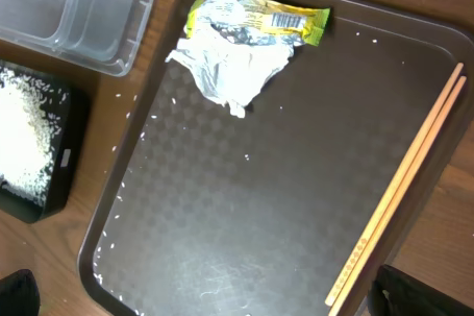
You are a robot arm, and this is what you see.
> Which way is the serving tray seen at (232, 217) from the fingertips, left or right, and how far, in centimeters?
Something like 3.5 centimeters to the right.
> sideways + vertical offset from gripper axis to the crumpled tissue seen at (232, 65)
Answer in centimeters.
It's 3.2 centimeters to the right and 3.0 centimeters up.
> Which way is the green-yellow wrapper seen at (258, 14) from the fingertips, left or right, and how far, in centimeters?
Something like 5.5 centimeters to the right.
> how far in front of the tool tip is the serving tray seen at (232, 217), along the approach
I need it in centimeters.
I'd say 23.7 centimeters.
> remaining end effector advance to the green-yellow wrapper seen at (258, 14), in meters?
Roughly 0.275 meters.
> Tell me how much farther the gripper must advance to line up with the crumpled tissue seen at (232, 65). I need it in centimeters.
The crumpled tissue seen at (232, 65): 27.7 centimeters.
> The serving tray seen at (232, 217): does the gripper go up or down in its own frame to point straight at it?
For pointing at the serving tray seen at (232, 217), the required vertical shift in the gripper's own frame is down.
